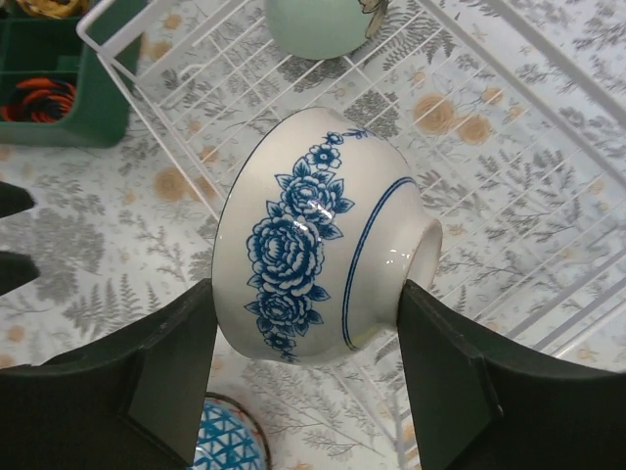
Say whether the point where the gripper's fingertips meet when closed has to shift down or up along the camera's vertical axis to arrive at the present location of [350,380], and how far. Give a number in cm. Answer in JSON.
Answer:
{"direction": "down", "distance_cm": 11.5}

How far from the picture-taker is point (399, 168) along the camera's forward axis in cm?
14.1

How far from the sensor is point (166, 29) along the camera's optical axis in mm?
448

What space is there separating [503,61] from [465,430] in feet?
1.305

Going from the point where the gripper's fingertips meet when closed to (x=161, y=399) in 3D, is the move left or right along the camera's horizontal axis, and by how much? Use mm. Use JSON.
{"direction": "left", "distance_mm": 32}

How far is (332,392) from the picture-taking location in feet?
1.204

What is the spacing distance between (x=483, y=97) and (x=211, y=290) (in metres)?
0.352

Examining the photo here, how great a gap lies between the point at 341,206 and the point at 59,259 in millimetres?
436

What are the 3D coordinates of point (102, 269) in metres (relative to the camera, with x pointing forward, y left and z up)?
(0.426, 0.236, -0.034)

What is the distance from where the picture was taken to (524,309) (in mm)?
346

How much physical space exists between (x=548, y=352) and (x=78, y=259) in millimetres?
490

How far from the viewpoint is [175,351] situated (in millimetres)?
94

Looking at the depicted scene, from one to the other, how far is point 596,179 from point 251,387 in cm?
38.0

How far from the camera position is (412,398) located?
12.2 cm

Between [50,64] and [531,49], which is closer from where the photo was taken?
[531,49]

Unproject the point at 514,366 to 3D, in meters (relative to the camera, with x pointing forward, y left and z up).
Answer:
(0.067, -0.035, -0.022)

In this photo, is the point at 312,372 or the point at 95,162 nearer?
the point at 312,372

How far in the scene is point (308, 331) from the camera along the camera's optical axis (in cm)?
12.9

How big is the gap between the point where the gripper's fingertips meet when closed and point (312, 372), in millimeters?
249

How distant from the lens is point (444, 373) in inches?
3.58

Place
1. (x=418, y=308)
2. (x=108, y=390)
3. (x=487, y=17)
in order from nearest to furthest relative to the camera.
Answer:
(x=108, y=390)
(x=418, y=308)
(x=487, y=17)

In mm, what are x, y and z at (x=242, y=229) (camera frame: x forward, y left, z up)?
(124, 23, 3)

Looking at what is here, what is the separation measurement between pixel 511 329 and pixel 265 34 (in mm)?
394

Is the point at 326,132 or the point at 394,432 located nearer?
the point at 326,132

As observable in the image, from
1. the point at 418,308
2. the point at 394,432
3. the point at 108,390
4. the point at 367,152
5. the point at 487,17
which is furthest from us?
the point at 487,17

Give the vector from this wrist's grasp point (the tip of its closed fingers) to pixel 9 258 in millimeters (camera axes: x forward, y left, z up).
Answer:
(30, 142, 10)

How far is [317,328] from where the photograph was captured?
0.421 feet
